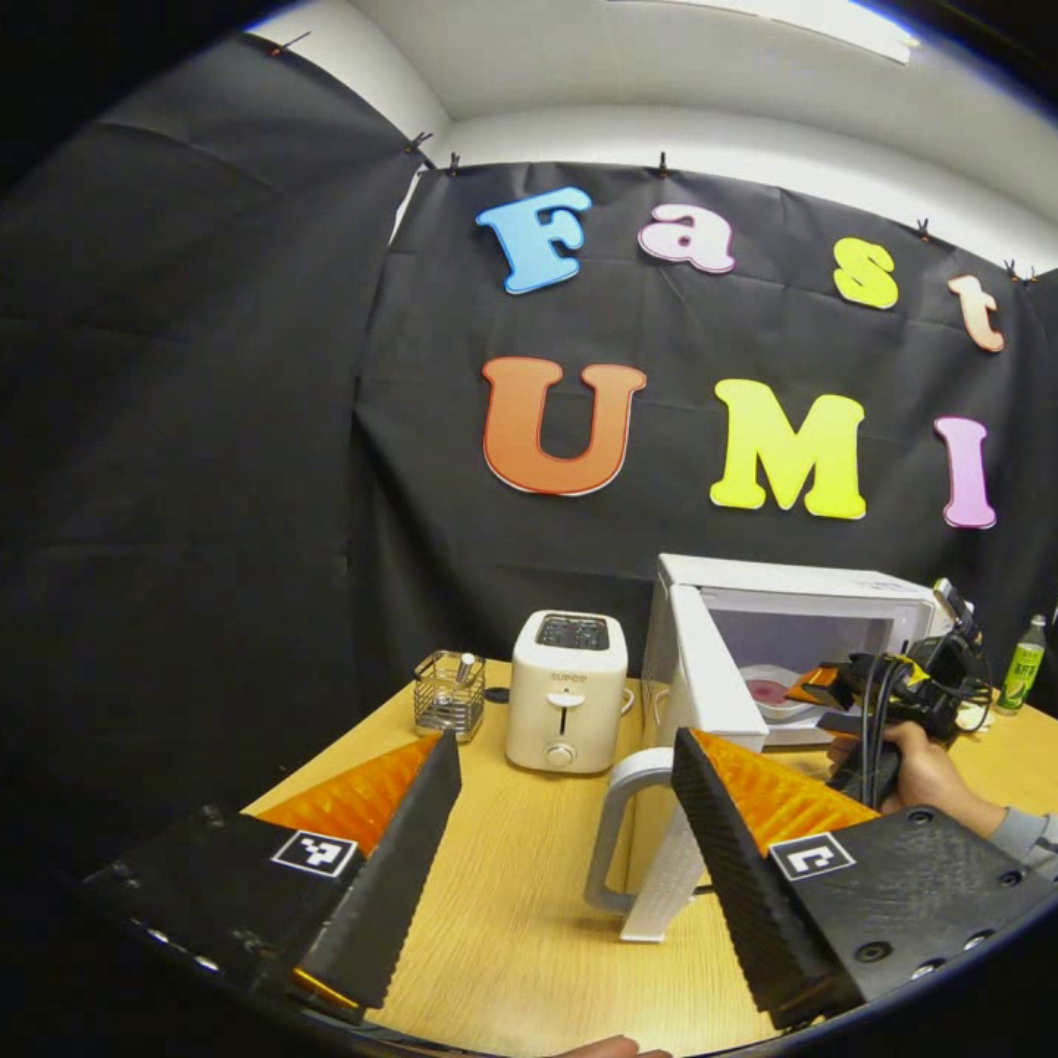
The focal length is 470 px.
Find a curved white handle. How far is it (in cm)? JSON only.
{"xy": [644, 769], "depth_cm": 18.2}
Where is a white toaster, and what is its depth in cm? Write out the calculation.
Pixel: (572, 648)
Edge pixels: (510, 686), (623, 697)
Size in pixels = sqrt((623 - 510)^2 + (697 - 686)^2) = 114 px
True size ≈ 11.2 cm
Distance = focal length * true size / size in pixels = 470 * 11.2 / 114 = 46.2 cm
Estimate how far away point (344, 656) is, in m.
0.806
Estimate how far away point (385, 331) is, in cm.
79.8
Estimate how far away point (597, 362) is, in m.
0.840
